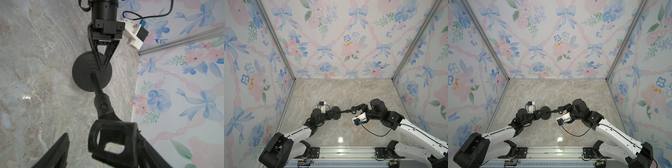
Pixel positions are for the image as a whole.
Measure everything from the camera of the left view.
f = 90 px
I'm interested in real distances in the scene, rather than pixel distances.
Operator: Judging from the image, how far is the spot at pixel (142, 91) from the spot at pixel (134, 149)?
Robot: 26.5 inches
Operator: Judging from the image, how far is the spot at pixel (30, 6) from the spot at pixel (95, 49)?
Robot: 7.8 inches
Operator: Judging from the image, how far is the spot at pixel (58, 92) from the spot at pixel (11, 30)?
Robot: 6.6 inches
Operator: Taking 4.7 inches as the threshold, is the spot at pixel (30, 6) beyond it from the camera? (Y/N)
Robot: Y
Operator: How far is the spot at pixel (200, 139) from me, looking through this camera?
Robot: 18.7 inches
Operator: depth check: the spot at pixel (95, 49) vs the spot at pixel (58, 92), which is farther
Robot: the spot at pixel (58, 92)
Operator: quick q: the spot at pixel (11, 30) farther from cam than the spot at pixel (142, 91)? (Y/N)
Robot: N
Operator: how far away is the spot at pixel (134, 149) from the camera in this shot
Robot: 3.3 inches
